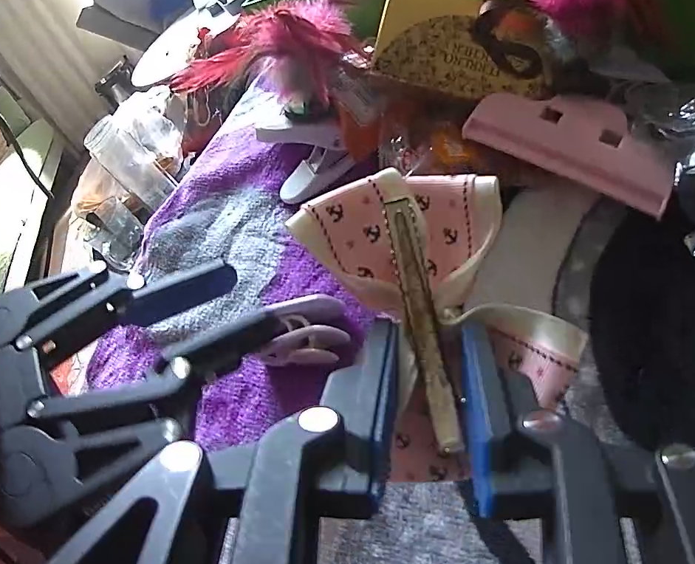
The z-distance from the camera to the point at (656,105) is six inches.
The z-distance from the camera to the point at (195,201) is twelve inches.
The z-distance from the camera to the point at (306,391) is eight inches.
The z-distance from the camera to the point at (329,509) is three inches.
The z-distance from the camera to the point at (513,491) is three inches.
